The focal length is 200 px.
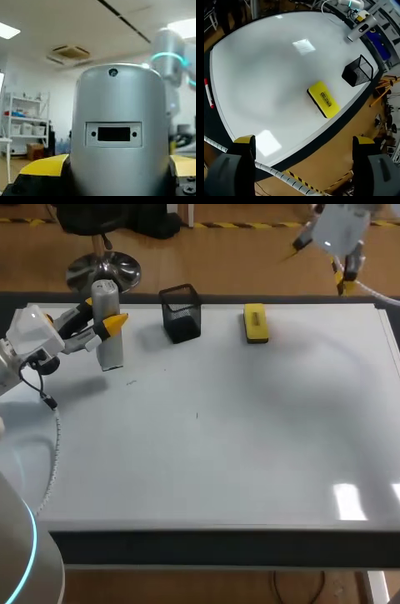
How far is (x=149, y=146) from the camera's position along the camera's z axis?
8.0cm

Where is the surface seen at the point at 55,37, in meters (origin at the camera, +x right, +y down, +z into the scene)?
(-0.885, -1.193, 3.788)

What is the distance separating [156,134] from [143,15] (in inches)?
123.19

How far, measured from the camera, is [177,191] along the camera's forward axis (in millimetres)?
70

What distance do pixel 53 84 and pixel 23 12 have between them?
279.7cm

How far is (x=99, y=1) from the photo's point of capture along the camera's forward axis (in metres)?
2.558

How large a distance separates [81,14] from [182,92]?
309.7 cm

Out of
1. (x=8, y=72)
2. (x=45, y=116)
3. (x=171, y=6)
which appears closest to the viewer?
(x=171, y=6)

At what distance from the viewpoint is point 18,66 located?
15.647 ft

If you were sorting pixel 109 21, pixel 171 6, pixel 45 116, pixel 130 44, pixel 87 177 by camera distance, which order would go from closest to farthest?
pixel 87 177 → pixel 171 6 → pixel 109 21 → pixel 130 44 → pixel 45 116

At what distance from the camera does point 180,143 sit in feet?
13.222

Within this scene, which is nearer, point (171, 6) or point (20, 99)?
point (171, 6)

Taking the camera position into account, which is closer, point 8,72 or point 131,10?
point 131,10

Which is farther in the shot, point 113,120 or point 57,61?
point 57,61

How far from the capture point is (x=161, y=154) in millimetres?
83

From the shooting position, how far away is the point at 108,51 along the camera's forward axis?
443.9cm

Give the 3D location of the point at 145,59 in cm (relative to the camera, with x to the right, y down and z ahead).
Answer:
(110.9, -88.9, 446.9)

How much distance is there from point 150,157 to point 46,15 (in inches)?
130.01

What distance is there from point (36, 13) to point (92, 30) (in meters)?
1.072

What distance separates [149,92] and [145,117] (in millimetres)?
12

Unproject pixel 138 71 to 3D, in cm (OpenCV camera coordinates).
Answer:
(1.9, -1.2, 8.8)

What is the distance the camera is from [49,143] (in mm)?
4987

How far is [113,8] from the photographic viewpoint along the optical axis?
273.2 cm
